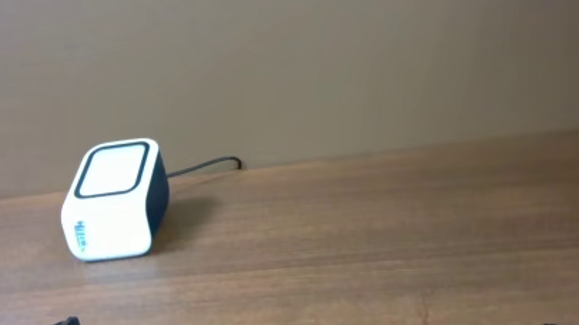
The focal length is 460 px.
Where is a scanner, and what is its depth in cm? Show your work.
Location: (114, 198)
Edges: (64, 199), (168, 199)
Apparent span = 168 - 64 = 104 px
Real span: about 10.5 cm
Depth = focal length * real span / apparent span = 460 * 10.5 / 104 = 46.4 cm
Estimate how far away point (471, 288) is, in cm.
36.8
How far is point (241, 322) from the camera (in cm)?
36.8
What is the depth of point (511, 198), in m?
0.476
